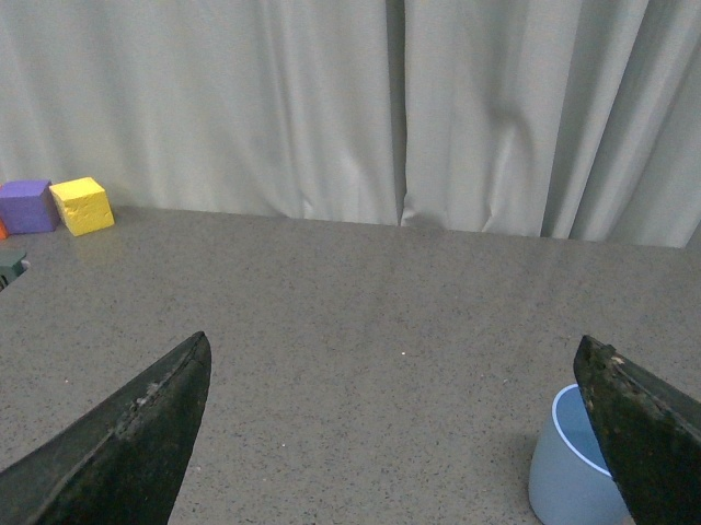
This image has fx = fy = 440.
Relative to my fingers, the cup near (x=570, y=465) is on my right.
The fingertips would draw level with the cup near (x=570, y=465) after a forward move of 3.9 in.
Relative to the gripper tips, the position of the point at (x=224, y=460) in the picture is lower.
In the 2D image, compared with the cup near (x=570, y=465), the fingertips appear higher.
